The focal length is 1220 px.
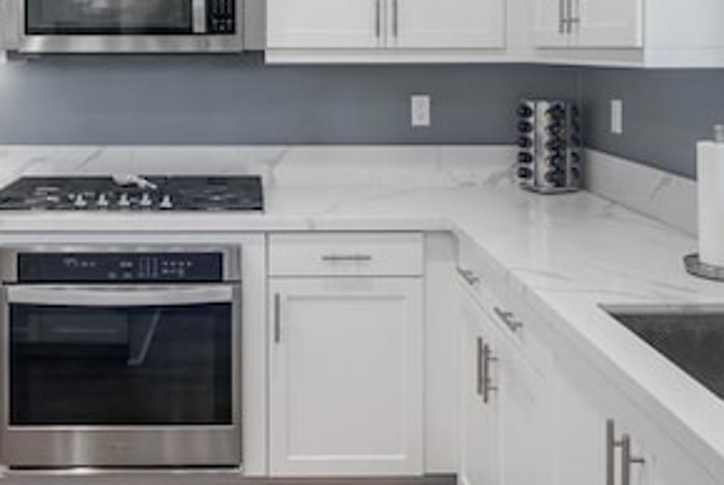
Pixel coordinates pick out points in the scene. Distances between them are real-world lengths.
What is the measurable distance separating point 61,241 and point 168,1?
83 centimetres

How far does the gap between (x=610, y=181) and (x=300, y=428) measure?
124 cm

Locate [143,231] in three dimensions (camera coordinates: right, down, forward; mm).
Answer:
(-636, -33, 3516)

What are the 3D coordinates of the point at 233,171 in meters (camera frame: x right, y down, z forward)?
(-0.45, -0.25, 4.21)

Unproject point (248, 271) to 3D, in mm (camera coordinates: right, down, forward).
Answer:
(-337, 84, 3594)

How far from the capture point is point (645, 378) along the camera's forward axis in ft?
5.98

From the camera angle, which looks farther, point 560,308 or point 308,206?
point 308,206

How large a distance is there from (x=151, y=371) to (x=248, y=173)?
92cm

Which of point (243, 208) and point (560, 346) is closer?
point (560, 346)

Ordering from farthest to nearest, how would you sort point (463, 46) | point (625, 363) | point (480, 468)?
1. point (463, 46)
2. point (480, 468)
3. point (625, 363)

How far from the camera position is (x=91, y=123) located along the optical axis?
4.15 meters

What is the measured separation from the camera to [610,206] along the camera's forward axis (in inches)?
148

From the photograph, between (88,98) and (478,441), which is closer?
(478,441)

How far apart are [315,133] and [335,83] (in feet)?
0.61

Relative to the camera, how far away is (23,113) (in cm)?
412

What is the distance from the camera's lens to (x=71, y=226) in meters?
3.49

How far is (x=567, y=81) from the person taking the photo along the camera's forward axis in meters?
4.31

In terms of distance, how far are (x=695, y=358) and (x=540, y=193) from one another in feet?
5.81

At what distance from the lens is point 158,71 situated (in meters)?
4.14

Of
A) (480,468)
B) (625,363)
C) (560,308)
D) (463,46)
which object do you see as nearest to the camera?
(625,363)

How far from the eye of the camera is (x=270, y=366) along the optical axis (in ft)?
12.0

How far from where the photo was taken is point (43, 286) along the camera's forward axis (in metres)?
3.50

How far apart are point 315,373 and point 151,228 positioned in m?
0.66
